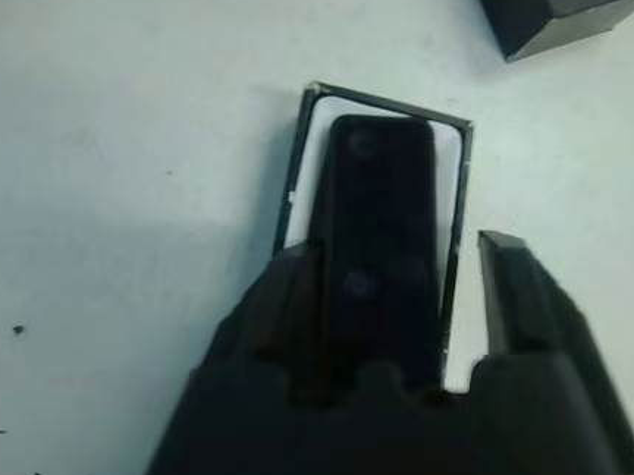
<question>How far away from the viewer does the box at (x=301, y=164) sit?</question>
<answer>The depth is 116 mm.</answer>
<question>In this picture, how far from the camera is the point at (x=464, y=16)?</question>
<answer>Close to 152 mm.</answer>
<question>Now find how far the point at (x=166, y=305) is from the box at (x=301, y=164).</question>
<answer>~55 mm</answer>
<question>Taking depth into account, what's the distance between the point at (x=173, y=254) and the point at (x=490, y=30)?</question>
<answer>approx 132 mm</answer>
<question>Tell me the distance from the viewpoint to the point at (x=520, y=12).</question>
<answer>Depth: 139 mm.</answer>
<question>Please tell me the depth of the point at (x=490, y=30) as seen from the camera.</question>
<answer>It's 153 mm away.</answer>
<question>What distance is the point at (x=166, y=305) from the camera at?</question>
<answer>129 mm.</answer>
